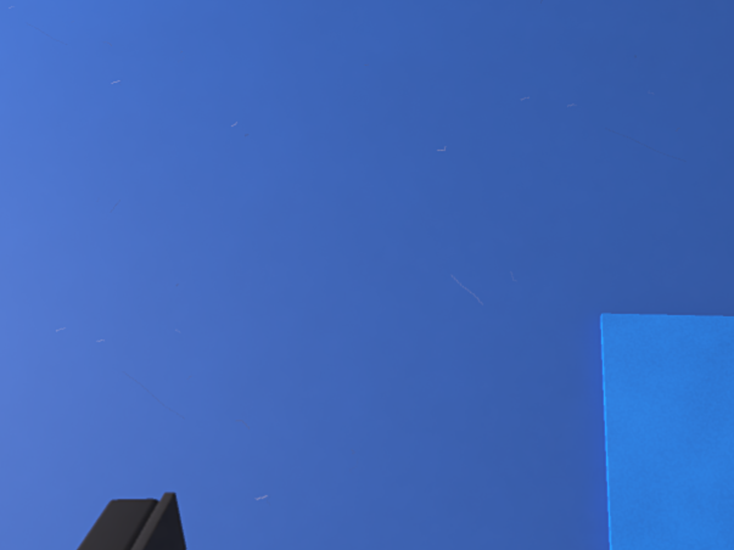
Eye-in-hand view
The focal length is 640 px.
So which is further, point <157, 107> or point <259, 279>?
That's point <157, 107>.
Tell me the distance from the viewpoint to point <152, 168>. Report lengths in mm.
Its depth is about 262 millimetres.
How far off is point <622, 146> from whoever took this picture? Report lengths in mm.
Somewhere near 221 millimetres.
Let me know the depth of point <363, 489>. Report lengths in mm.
It's 194 millimetres away.
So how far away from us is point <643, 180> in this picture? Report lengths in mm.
Approximately 214 millimetres.
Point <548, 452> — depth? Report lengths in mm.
It's about 186 millimetres away.
